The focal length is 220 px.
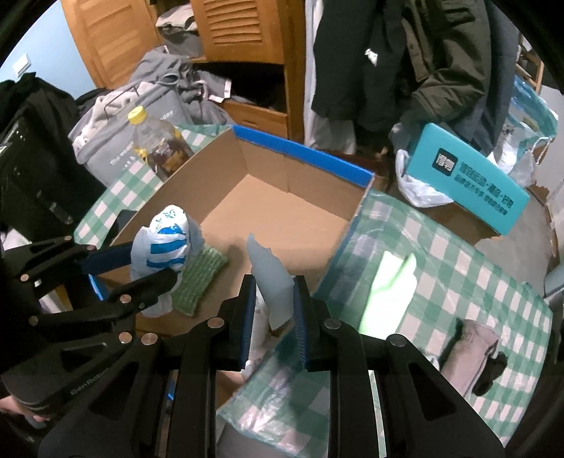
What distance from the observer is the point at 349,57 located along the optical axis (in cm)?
35.5

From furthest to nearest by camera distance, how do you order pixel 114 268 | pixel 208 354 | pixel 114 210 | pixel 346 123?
pixel 346 123 > pixel 114 210 > pixel 114 268 > pixel 208 354

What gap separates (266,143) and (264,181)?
0.298 ft

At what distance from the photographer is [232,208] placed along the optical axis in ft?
1.187

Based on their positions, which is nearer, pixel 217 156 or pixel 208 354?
pixel 208 354

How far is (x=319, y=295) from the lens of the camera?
0.267 m

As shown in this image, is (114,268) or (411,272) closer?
(114,268)

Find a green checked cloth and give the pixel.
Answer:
(458, 267)

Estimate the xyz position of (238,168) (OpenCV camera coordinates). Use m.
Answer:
(-0.061, -0.103, 0.369)

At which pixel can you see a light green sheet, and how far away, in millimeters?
(391, 288), 246 millimeters

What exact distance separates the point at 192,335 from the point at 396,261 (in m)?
0.281

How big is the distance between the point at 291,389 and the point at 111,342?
0.220m

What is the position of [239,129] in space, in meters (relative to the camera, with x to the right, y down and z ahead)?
(-0.051, -0.149, 0.303)

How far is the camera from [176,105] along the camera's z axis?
1.689 feet

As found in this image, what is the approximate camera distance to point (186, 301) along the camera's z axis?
27.5 cm

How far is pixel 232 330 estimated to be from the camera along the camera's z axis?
0.250 ft

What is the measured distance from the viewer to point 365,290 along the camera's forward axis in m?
0.254

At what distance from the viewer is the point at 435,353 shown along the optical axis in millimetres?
211

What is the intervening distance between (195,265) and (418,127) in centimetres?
50.2
